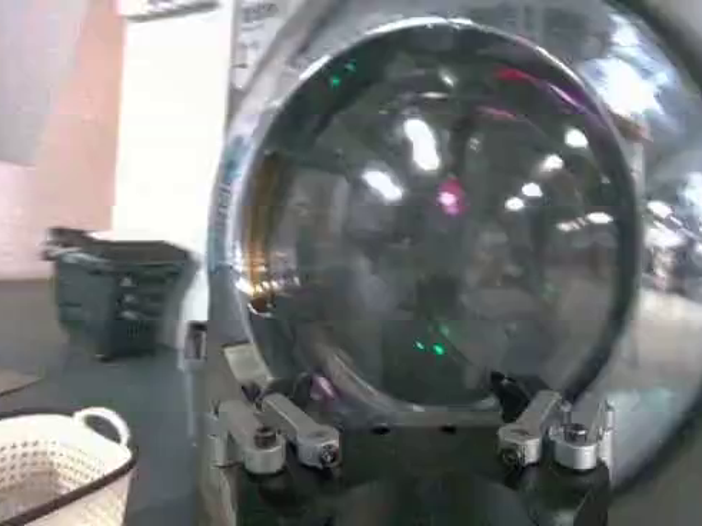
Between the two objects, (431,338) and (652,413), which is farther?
(431,338)

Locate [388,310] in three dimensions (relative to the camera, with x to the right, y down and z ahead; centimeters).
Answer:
(4.4, 5.6, 55.6)

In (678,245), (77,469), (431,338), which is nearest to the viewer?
(678,245)

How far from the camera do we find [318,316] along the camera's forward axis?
59.5 cm

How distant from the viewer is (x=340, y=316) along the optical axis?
0.585 meters

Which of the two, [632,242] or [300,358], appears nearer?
[632,242]

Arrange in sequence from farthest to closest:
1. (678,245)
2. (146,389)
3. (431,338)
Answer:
1. (146,389)
2. (431,338)
3. (678,245)

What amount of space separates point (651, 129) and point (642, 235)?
0.087 meters

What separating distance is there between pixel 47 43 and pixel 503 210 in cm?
157.5

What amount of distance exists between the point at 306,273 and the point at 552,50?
36.3 cm

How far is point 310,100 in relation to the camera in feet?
1.800

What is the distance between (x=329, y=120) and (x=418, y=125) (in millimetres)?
110

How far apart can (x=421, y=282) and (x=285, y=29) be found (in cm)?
36.0

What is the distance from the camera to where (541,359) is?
46.1 centimetres

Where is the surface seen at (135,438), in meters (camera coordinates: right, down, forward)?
(-0.482, 0.392, 1.083)

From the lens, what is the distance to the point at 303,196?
0.594m

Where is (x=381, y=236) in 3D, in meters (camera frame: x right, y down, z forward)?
(0.036, -0.031, 0.560)

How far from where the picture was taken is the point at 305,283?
0.602 meters

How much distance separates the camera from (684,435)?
385mm

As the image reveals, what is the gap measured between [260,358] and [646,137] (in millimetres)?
447

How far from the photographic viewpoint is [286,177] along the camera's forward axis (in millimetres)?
591

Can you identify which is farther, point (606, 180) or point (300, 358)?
point (300, 358)

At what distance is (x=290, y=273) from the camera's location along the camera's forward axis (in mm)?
605
